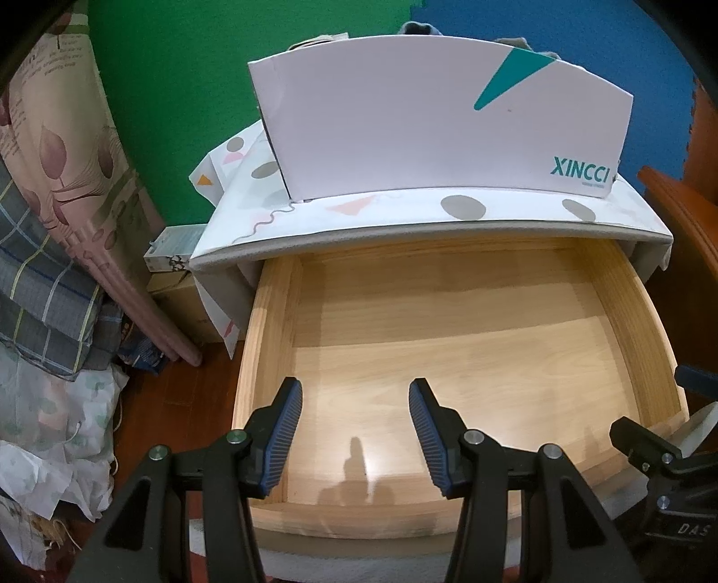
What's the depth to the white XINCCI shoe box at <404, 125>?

15 centimetres

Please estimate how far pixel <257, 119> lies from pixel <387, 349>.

51 centimetres

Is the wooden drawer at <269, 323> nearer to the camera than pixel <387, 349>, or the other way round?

The wooden drawer at <269, 323>

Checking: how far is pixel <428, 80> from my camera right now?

12 centimetres

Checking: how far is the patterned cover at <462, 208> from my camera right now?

17 centimetres

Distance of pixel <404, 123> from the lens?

15 centimetres

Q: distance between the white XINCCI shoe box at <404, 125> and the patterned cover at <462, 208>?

7 centimetres

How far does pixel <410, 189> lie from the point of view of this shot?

19 centimetres

